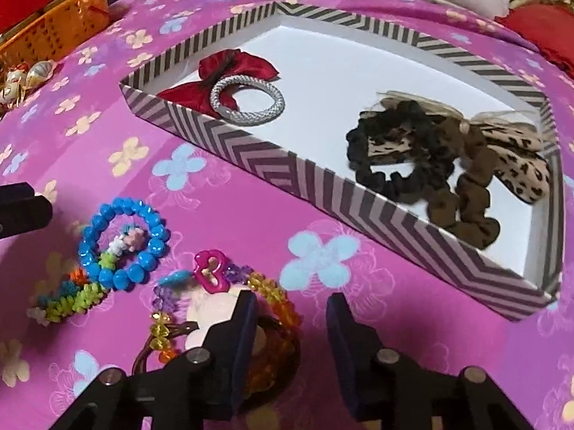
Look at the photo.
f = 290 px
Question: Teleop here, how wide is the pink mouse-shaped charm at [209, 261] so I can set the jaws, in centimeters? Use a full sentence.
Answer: The pink mouse-shaped charm at [209, 261] has a width of 1.5 centimeters.

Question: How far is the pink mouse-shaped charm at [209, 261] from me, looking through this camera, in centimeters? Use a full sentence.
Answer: The camera is separated from the pink mouse-shaped charm at [209, 261] by 13.8 centimeters.

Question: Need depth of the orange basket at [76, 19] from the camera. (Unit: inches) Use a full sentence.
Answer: Along the camera's viewing axis, the orange basket at [76, 19] is 14.9 inches out.

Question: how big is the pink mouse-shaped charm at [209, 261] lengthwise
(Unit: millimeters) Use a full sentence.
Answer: The physical length of the pink mouse-shaped charm at [209, 261] comes to roughly 21 millimeters.

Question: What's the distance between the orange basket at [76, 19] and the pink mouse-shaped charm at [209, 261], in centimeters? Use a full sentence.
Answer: The real-world distance between the orange basket at [76, 19] and the pink mouse-shaped charm at [209, 261] is approximately 65.4 centimeters.

